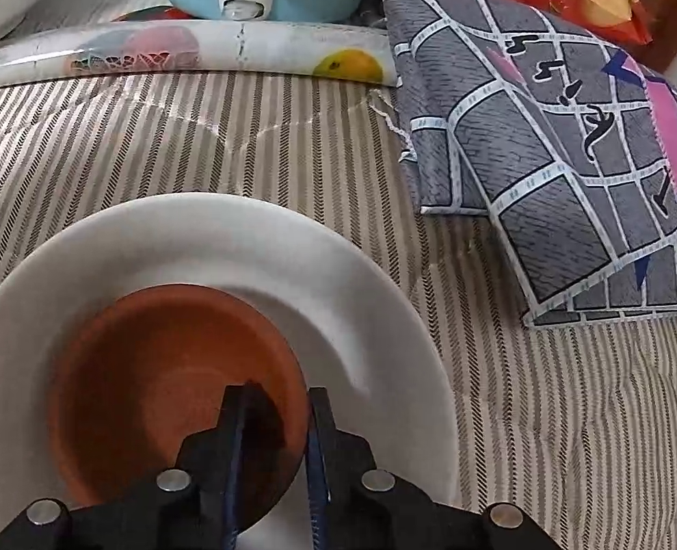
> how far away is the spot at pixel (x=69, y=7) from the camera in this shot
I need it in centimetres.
Roughly 23.3 centimetres.
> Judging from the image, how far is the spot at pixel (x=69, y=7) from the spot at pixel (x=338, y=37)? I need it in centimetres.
The distance is about 22.7 centimetres.
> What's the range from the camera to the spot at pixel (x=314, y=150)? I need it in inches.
About 7.8 inches.
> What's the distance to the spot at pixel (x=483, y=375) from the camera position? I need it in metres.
Somewhere near 0.164 metres.
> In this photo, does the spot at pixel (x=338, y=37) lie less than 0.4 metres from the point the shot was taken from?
yes
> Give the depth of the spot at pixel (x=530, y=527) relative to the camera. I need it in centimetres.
Around 6.1 centimetres.
